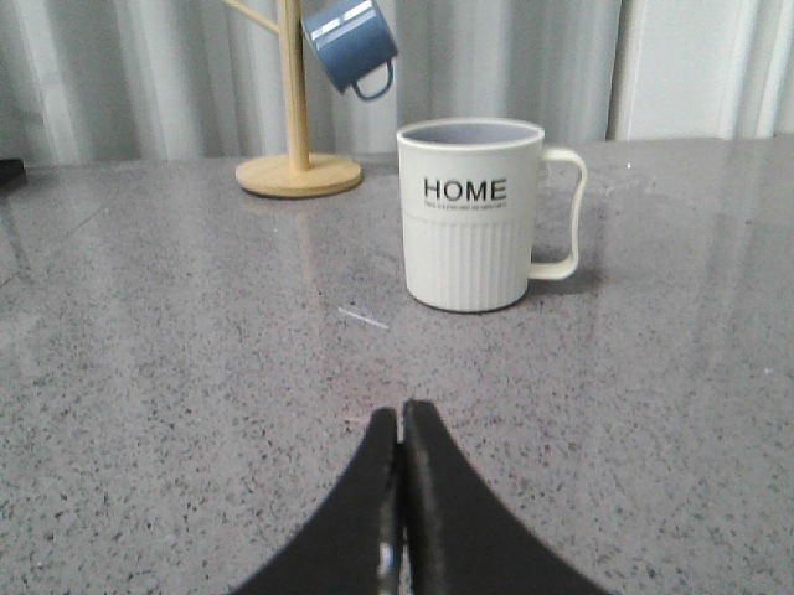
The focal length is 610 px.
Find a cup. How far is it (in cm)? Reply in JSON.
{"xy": [469, 170], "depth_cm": 31.8}
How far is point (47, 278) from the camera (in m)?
0.420
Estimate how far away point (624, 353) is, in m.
0.310
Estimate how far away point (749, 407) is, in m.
0.268
